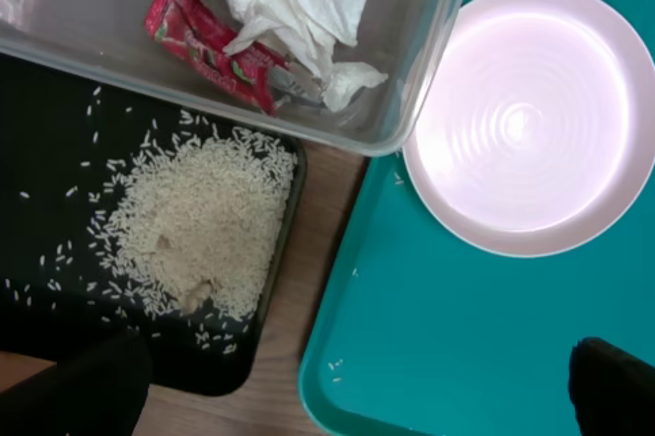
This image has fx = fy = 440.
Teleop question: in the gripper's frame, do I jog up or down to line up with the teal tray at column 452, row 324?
Down.

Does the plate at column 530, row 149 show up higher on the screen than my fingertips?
Yes.

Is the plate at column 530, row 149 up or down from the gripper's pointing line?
Down.

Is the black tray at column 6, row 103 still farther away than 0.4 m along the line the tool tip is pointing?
No.

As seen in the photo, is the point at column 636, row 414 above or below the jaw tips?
Below.

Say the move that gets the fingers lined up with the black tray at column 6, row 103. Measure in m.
Left by 0.242 m, up by 0.001 m.

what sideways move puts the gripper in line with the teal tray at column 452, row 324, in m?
Right by 0.068 m.

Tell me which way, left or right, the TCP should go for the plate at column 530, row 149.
Right.

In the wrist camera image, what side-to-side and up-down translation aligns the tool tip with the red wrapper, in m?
Left by 0.103 m, up by 0.051 m.

